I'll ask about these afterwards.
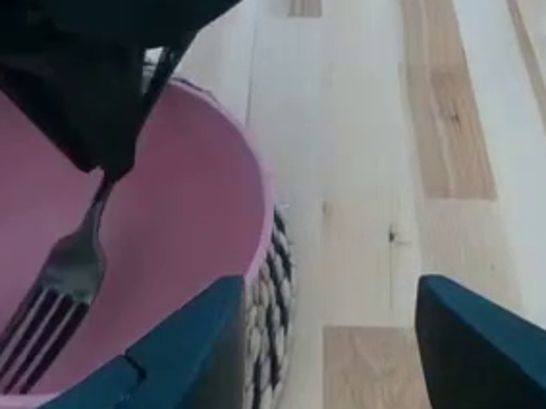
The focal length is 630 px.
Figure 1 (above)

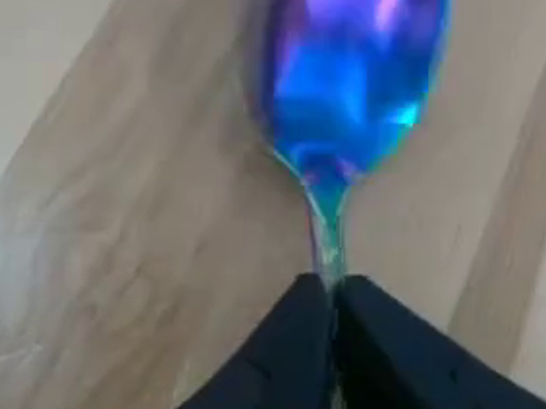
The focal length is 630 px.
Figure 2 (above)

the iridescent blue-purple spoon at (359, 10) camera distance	12.2 cm
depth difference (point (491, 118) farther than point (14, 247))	2.6 cm
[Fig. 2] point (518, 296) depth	13.2 cm
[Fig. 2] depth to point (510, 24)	15.0 cm
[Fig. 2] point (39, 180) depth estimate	12.0 cm
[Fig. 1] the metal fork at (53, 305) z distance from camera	25.0 cm
